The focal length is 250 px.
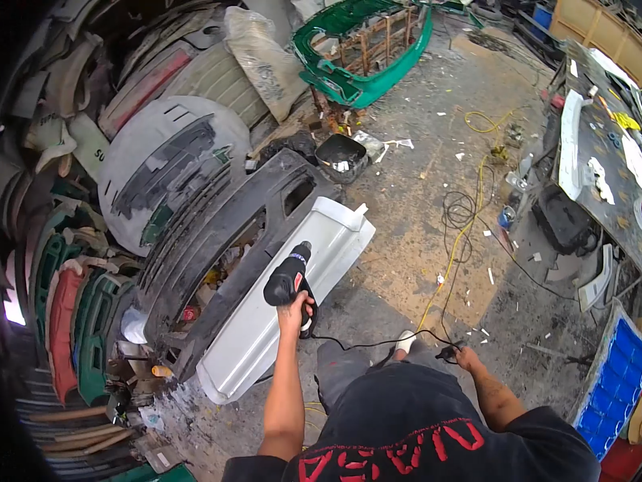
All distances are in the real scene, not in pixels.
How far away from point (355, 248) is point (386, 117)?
147.4 cm

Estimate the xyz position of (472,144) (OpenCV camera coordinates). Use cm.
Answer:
(120.0, -79.1, 161.1)

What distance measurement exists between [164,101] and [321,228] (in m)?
1.705

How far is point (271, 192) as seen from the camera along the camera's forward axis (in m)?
1.353

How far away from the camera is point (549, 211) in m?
1.212

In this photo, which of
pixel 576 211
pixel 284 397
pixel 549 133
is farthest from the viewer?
pixel 549 133

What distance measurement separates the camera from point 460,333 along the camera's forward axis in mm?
1251

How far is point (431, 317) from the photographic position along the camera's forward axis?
51.96 inches

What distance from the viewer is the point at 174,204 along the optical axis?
1.767 metres

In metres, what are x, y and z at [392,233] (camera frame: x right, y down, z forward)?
(0.460, -0.052, 1.552)

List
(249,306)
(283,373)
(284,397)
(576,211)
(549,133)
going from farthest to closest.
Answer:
1. (549,133)
2. (576,211)
3. (249,306)
4. (283,373)
5. (284,397)

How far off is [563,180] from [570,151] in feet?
0.661

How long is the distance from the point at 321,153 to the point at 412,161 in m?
0.667

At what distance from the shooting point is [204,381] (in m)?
0.862

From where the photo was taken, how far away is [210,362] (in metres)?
0.898

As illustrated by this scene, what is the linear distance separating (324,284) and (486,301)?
1081mm

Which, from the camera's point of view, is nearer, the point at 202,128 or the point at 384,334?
the point at 384,334

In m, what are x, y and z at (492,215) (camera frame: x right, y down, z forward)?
(1.176, -0.177, 1.398)

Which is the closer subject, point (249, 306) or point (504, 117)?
point (249, 306)

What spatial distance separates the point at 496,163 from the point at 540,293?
3.476ft

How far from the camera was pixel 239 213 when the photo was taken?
128.6 centimetres

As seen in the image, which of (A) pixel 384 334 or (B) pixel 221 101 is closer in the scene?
(A) pixel 384 334

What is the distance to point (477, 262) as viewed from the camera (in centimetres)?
135.5
